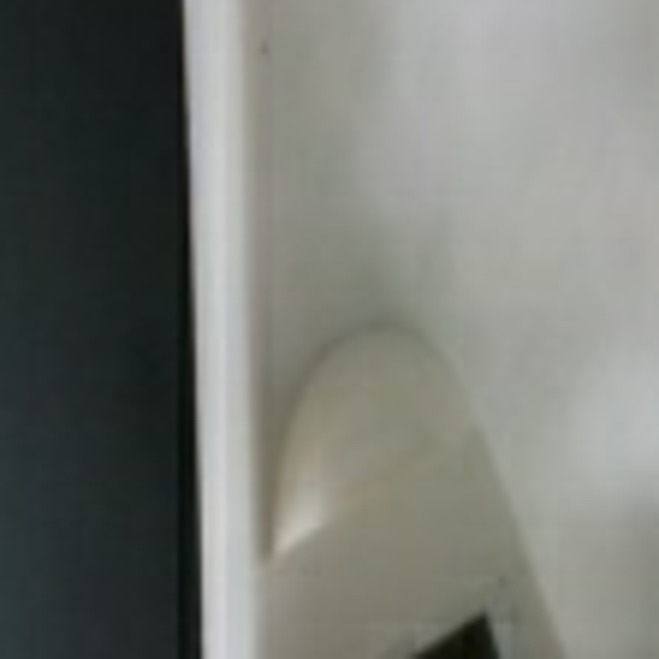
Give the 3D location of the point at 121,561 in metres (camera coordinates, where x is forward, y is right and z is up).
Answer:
(0.154, -0.034, -0.021)

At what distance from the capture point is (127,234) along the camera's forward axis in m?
0.14

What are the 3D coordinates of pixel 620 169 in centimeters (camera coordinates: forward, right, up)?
(14.3, 4.5, 1.4)

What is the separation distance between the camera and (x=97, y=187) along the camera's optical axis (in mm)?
143

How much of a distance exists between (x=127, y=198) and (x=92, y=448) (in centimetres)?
2.4

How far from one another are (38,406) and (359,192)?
5.3 centimetres

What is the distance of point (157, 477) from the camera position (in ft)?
0.50

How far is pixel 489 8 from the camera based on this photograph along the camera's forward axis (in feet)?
0.45

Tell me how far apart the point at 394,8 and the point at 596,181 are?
35 mm

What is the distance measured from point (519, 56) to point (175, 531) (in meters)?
0.07

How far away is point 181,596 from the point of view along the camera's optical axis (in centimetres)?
15.5

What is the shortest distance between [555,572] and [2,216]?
0.305ft

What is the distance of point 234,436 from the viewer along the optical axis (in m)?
0.13

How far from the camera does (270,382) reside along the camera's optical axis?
0.15m

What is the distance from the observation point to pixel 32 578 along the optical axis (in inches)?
6.06

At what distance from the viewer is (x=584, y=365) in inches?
5.83

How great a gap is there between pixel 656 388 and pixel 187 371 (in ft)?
0.25

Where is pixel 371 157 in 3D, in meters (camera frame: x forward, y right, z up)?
(0.141, 0.006, 0.015)
